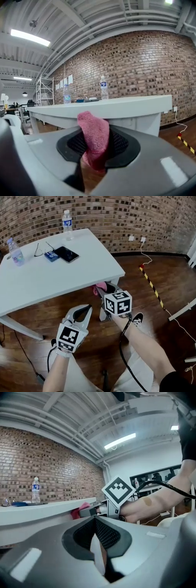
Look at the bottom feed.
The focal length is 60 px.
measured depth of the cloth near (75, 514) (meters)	0.192
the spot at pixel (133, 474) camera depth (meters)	2.644
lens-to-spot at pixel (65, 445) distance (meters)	1.359
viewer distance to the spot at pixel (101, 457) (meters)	2.720
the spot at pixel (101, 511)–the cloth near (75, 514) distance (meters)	0.100
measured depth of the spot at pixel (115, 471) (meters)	3.042
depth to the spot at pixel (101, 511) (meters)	0.161
